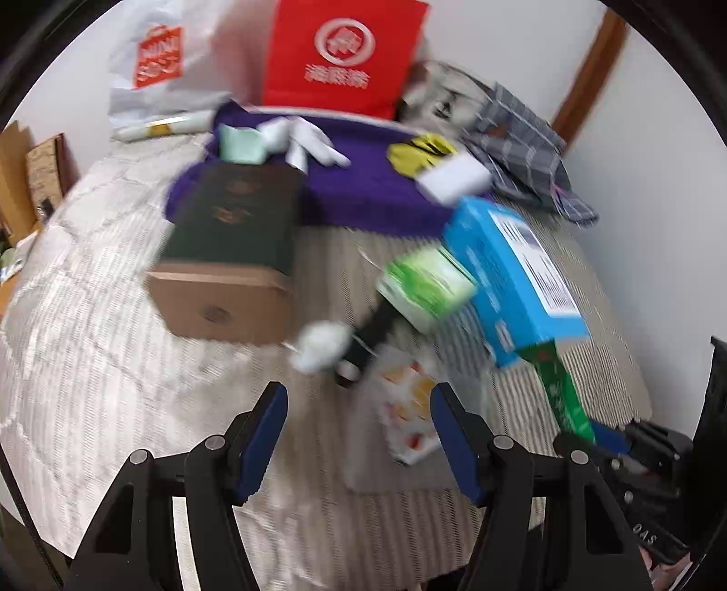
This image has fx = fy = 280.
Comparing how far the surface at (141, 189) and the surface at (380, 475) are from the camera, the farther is the surface at (141, 189).
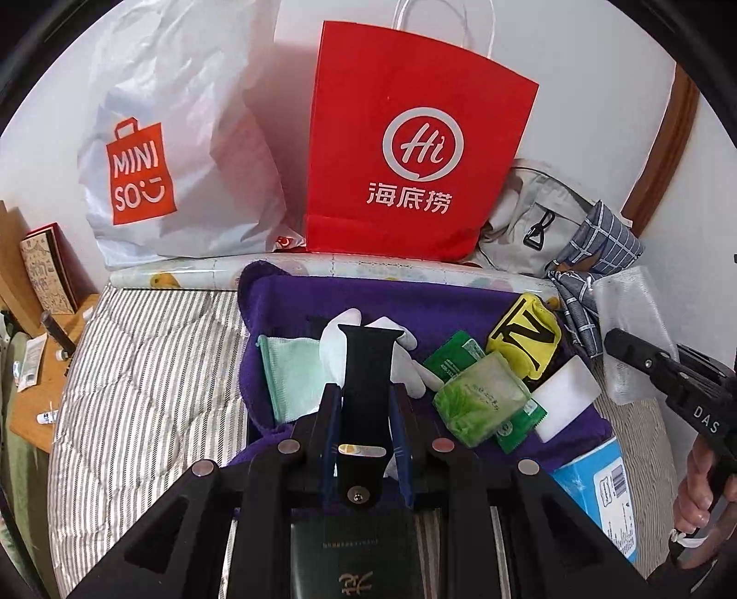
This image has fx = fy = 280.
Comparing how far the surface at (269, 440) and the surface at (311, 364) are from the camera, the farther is the surface at (311, 364).
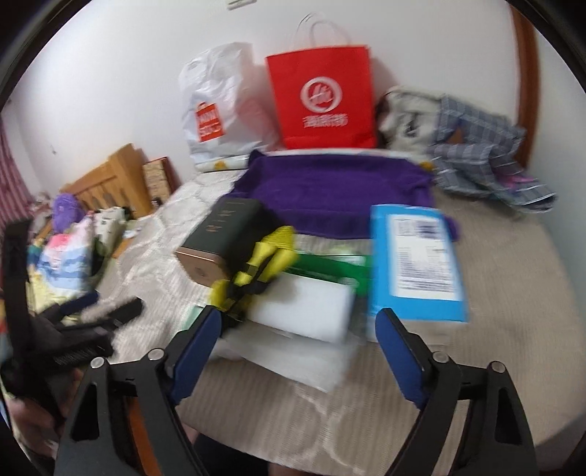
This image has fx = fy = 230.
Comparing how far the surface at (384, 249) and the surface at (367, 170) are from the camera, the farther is the surface at (367, 170).
